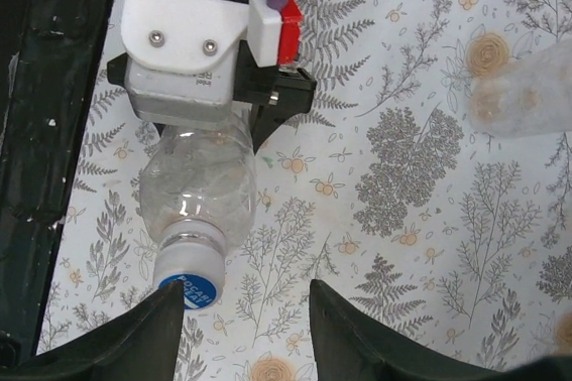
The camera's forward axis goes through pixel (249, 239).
where's the bottle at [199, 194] relative to the fingertips? xyz in cm, axes x right, y down, z forward -> (-2.2, -4.0, 3.7)
The blue label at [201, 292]'s position minus the fingertip position, in camera axes x right, y down, z forward, units of cm: what is it? -> (-1.9, 0.3, 1.7)
